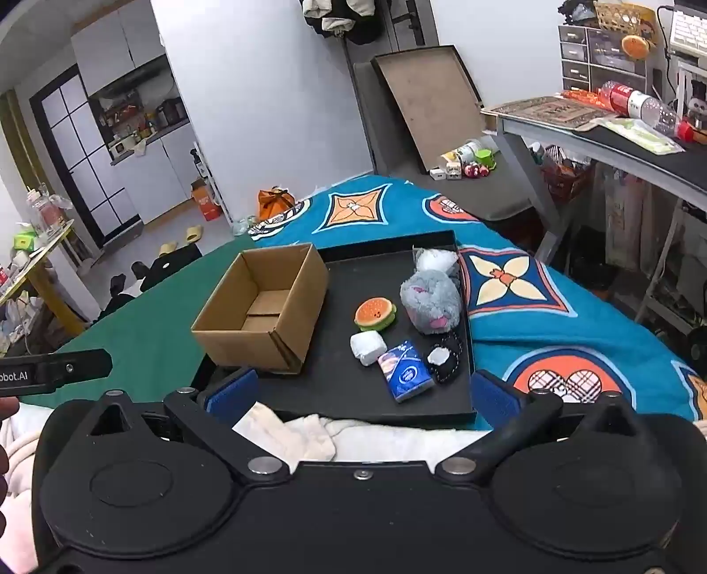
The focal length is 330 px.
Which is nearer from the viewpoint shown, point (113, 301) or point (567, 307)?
point (567, 307)

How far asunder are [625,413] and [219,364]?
51.3cm

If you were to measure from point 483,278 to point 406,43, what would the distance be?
118.0cm

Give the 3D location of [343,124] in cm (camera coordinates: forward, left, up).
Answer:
(175.0, 11.2, 96.4)

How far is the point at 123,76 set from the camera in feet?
5.809

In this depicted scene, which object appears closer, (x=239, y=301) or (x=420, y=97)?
(x=239, y=301)

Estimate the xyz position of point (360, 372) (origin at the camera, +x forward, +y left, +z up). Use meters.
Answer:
(0.444, 0.003, -0.113)

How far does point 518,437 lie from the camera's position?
0.064 m

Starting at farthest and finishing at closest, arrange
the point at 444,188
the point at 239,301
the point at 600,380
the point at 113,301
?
1. the point at 113,301
2. the point at 444,188
3. the point at 239,301
4. the point at 600,380

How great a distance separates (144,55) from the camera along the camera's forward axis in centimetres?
176.8

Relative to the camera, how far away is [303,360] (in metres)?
0.448

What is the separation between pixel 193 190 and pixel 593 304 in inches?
94.87

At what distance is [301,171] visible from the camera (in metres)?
1.786

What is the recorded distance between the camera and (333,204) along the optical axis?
2.789 feet

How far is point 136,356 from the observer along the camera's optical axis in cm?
60.1

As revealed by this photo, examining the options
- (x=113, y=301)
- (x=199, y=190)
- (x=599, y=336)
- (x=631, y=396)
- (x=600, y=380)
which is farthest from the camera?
(x=199, y=190)

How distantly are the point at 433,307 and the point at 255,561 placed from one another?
1.327 feet

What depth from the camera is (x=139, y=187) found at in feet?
7.519

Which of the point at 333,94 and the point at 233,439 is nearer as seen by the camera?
the point at 233,439

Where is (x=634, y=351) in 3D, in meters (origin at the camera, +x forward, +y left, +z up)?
(0.330, -0.370, -0.084)

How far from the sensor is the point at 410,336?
468 millimetres

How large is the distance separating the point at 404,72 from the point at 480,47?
290 millimetres
